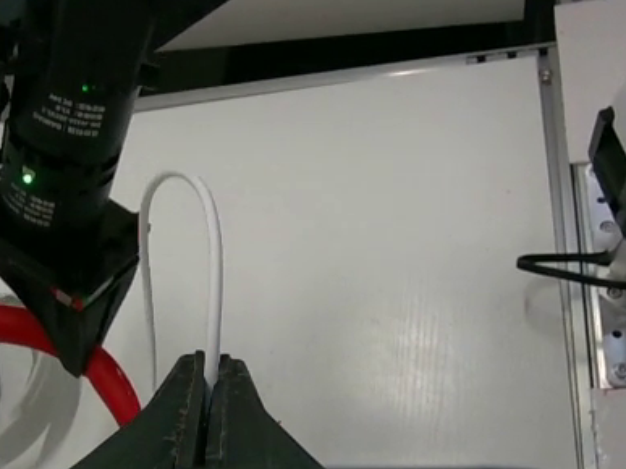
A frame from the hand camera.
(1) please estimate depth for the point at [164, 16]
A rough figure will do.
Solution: Somewhere near 0.24m.
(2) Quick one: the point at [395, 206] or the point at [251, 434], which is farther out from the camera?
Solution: The point at [395, 206] is farther.
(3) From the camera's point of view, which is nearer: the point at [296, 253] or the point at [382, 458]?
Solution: Should be the point at [382, 458].
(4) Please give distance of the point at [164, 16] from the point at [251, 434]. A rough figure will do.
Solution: Just about 0.19m.
